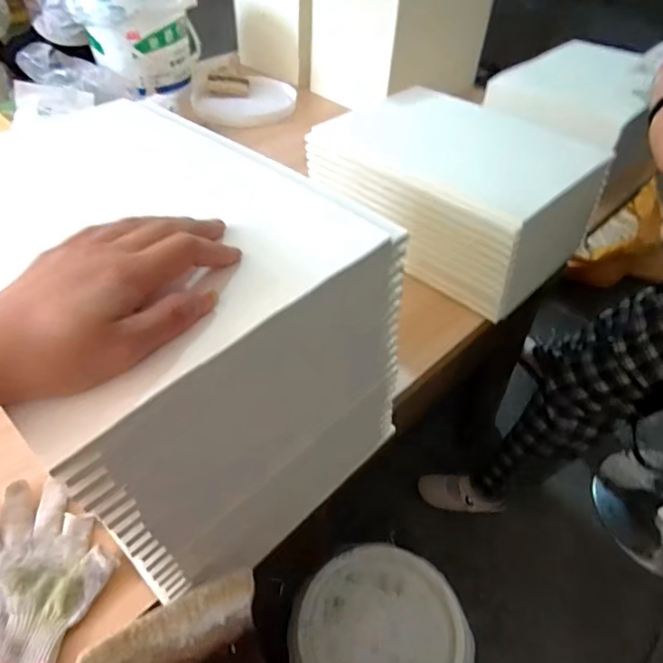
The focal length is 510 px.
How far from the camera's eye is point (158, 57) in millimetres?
1167

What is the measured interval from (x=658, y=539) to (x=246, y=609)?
1.31 metres

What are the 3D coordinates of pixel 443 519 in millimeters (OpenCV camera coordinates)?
(283, 477, 1285)

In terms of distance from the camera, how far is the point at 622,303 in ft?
4.21

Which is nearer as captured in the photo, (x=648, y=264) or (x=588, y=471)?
(x=588, y=471)

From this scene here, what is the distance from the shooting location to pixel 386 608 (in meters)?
0.77

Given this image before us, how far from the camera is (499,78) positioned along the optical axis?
3.208 ft

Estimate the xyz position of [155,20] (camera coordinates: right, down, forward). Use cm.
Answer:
(-38.2, -67.7, 110.3)

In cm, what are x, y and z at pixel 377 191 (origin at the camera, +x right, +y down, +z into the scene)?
(6.9, -21.2, 76.8)

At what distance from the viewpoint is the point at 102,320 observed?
261 millimetres

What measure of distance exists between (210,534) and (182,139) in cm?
36.0

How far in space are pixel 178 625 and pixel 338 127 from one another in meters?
0.74

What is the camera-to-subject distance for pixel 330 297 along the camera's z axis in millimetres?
359

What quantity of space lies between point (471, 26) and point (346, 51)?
339 millimetres

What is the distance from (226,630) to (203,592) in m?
0.03

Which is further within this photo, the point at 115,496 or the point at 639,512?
the point at 639,512

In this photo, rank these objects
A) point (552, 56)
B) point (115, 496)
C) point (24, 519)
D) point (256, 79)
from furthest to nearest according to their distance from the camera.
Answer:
point (256, 79) > point (552, 56) > point (24, 519) > point (115, 496)

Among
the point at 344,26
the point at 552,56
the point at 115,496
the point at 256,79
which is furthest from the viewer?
the point at 256,79

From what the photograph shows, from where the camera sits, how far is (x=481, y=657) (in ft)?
3.63

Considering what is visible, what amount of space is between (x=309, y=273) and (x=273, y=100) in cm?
105.3

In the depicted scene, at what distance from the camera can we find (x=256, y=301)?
12.72 inches

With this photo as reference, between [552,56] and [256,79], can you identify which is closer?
[552,56]

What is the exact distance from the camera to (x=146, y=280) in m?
0.29
